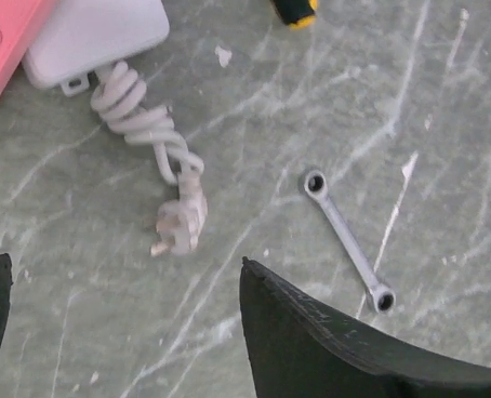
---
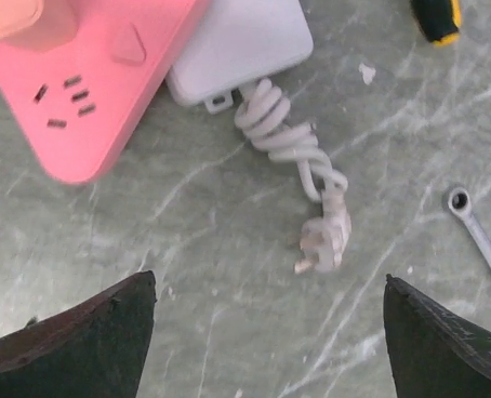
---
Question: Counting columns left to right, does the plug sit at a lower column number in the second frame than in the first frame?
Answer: No.

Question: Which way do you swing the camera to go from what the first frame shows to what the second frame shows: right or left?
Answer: Left.

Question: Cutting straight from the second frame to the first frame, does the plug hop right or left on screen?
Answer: Left.

